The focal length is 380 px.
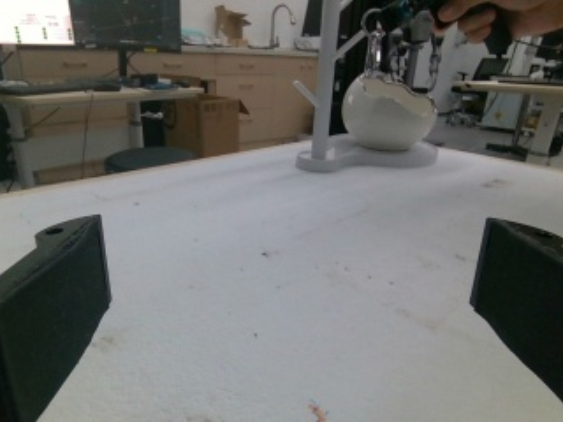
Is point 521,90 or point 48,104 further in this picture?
point 521,90

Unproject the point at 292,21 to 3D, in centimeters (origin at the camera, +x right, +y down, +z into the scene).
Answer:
(9.3, -164.3, 331.9)

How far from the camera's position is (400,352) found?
197 millimetres

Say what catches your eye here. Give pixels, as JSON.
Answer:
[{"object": "ring", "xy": [363, 21]}]

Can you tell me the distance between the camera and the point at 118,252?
27.3cm

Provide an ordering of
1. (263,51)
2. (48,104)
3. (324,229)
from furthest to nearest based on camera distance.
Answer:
(263,51) → (48,104) → (324,229)

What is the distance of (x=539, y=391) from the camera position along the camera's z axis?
0.181 m

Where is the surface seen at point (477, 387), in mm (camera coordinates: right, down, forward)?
(89, 80, 179)

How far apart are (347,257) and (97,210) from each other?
0.749 ft

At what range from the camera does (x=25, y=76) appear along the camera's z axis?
77.87 inches

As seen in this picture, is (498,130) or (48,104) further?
(498,130)

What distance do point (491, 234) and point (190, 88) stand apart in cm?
170.3

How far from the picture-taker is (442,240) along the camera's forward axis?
12.90 inches

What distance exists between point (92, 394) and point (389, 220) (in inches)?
10.99

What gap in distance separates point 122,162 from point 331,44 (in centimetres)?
92.2

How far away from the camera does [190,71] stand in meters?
2.498

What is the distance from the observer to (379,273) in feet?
0.884

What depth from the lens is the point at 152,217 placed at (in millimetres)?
335
